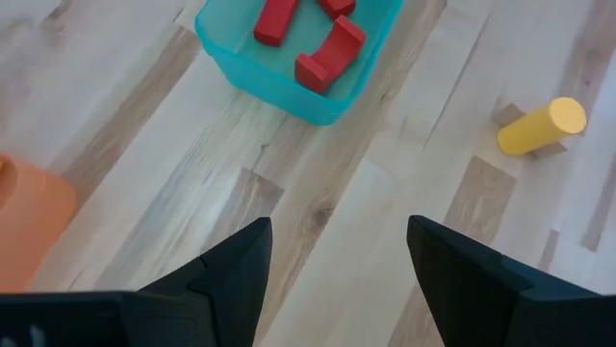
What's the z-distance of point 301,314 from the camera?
0.243 meters
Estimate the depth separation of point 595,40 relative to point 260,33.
0.050 meters
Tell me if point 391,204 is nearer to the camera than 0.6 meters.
yes
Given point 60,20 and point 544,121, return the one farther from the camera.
point 60,20
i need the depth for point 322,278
0.250 meters
